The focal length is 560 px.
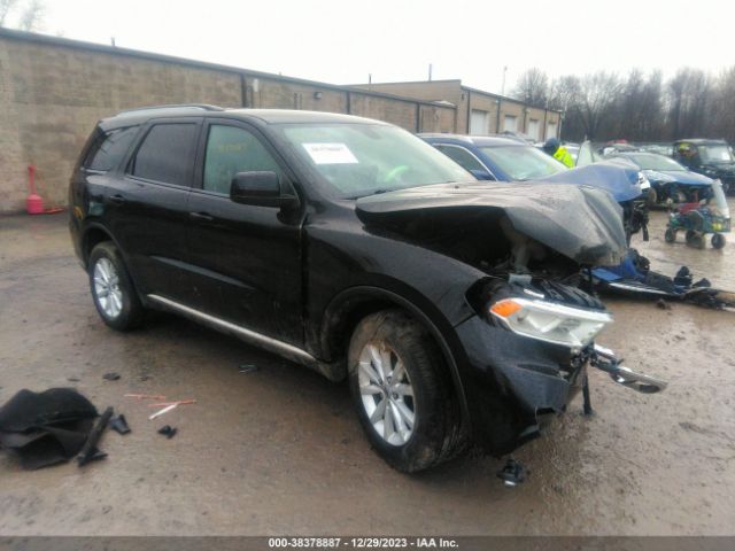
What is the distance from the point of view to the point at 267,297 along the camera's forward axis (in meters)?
3.43

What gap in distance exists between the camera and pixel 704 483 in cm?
286

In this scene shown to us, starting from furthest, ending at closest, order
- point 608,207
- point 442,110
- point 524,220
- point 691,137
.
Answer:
point 691,137, point 442,110, point 608,207, point 524,220

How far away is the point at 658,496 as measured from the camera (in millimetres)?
2758

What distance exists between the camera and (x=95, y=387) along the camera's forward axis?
12.6 ft

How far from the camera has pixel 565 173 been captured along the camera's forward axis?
539cm

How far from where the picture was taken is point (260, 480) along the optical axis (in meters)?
2.85

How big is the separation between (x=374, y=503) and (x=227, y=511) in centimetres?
69

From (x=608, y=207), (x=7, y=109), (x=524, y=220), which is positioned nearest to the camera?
(x=524, y=220)

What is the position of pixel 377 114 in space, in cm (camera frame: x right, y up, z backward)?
(40, 657, -2288)

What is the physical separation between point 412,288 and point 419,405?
0.56 metres

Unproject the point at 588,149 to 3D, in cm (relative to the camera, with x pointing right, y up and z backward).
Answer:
(340, 194, -864)

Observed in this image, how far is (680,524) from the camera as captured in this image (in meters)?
2.56

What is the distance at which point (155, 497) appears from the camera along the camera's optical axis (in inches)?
107

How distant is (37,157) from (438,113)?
2026 centimetres

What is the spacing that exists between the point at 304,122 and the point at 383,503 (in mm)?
2431

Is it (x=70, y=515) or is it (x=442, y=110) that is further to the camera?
(x=442, y=110)

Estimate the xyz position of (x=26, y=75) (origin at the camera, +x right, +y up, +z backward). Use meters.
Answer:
(-6.85, 4.03, -11.30)

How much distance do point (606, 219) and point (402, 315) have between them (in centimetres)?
124

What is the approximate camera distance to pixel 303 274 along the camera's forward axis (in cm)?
319

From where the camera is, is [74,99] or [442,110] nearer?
[74,99]

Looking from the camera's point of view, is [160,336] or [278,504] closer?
[278,504]

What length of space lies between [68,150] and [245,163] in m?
10.7
